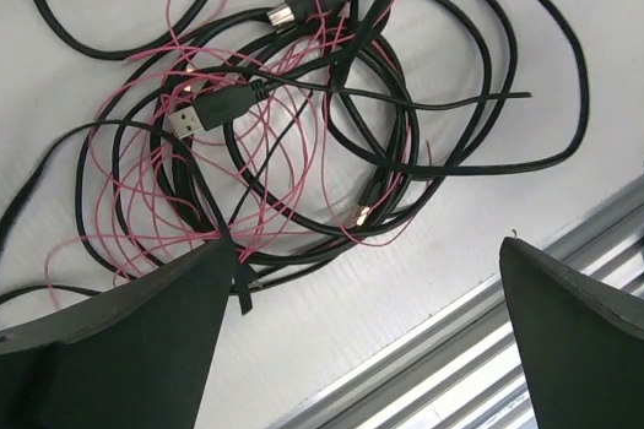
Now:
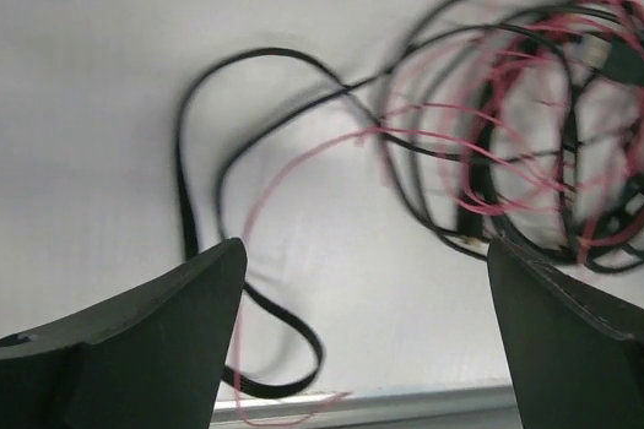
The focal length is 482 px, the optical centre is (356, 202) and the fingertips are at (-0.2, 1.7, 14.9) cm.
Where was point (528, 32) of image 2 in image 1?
[152, 125]
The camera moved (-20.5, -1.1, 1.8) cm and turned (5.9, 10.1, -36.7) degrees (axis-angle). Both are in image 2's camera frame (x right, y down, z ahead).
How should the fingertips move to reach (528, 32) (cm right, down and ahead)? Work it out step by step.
Match in image 1: (152, 125)
Lens distortion: small
With the camera's turn undone = (152, 125) rotated by (-5.9, -10.1, 36.7) degrees = (135, 29)
Parallax in x = 135 − 528 = -393 px
Pixels from centre = 135 − 356 = -221 px
Depth = (focal length × move right − pixels from centre × move ahead) / parallax = (482 × (-20.5) − (-221) × 1.8) / (-393) = (-9881 − (-397.8)) / (-393) = -9483.2 / (-393) = 24.1 cm
Right of the camera ≈ 8.8 cm
Down from the camera ≈ -8.7 cm
From the fingertips = (right, down, depth) − fingertips = (8.8, -8.7, 24.1) − (-0.2, 1.7, 14.9) = (9.0, -10.4, 9.2) cm
Between the fingers? no
